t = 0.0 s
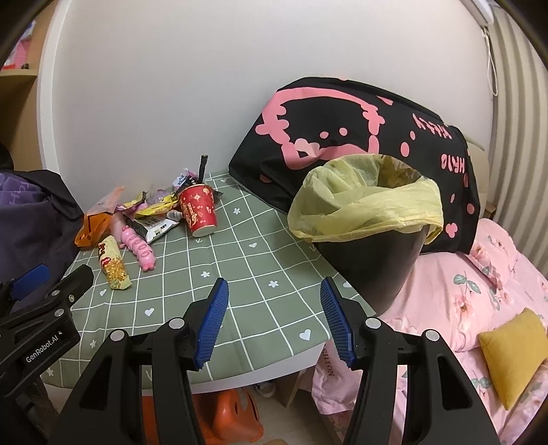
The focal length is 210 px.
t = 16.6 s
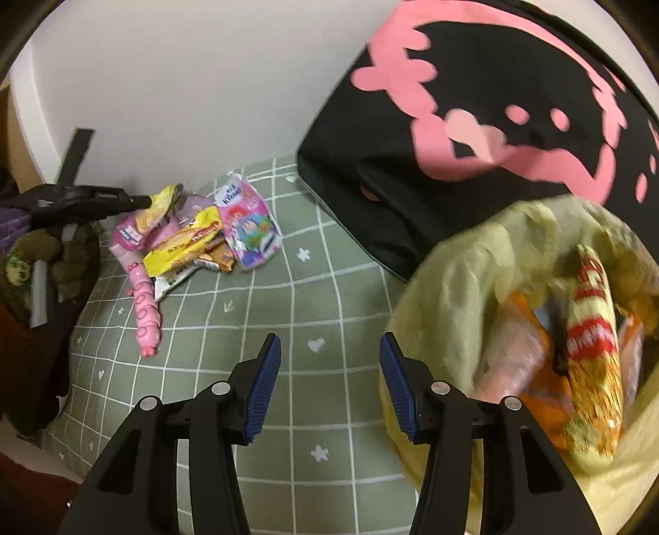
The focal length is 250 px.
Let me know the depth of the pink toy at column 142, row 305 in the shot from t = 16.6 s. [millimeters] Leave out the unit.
246

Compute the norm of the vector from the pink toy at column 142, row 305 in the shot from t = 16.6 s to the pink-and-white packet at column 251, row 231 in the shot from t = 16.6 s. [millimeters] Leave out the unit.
166

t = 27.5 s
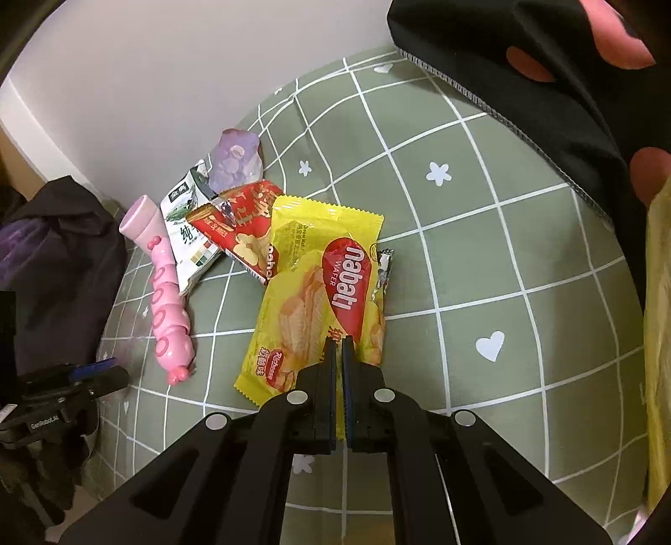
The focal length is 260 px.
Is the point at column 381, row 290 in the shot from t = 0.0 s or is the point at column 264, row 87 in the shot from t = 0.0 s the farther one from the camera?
point at column 264, row 87 in the shot from t = 0.0 s

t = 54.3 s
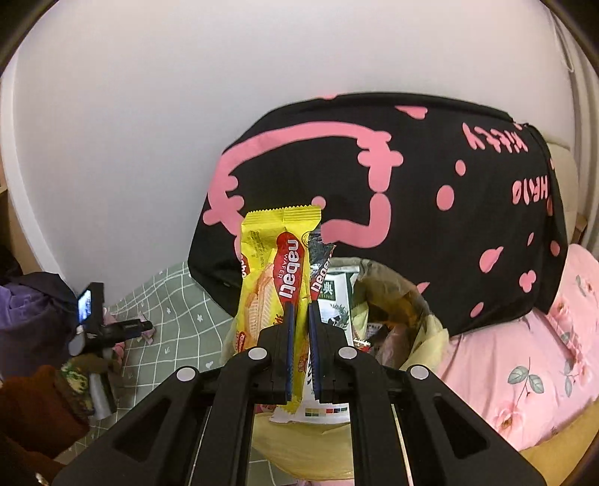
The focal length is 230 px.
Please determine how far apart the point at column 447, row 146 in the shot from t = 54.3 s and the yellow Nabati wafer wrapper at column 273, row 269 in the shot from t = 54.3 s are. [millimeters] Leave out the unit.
378

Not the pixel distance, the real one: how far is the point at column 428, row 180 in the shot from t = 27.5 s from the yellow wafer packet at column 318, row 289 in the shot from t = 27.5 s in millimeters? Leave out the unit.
82

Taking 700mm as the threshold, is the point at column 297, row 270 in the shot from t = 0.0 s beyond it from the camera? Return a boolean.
false

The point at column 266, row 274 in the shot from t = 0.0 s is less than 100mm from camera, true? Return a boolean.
false

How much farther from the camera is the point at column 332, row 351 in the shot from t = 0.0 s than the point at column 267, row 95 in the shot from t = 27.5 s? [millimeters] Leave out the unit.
153

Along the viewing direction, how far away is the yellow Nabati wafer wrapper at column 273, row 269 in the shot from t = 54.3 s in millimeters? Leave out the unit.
140

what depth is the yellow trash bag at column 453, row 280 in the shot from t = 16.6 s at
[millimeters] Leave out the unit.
120

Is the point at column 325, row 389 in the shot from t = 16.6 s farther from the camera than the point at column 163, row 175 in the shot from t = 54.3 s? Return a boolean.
false

